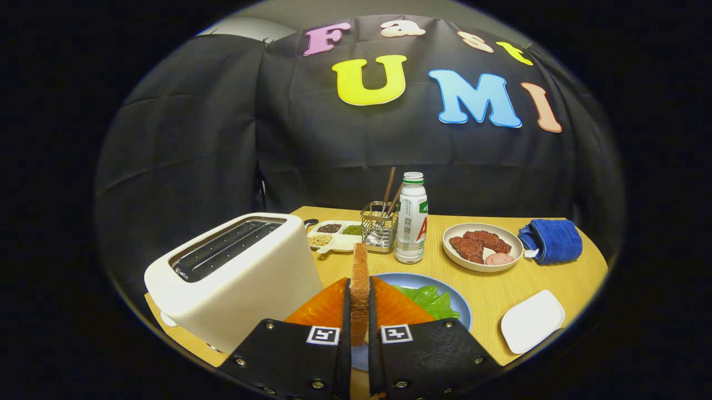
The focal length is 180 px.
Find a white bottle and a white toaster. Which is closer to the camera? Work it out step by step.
White bottle: at (411, 231), depth ≈ 33.1 cm
White toaster: at (236, 278), depth ≈ 10.2 cm
Comparison: 10.2 < 33.1
Closer to the camera: white toaster
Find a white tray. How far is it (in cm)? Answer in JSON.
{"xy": [342, 242], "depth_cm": 43.1}
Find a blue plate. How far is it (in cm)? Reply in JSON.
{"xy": [414, 281], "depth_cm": 27.2}
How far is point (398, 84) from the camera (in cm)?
54.1
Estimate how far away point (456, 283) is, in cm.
26.6
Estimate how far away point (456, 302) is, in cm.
20.5
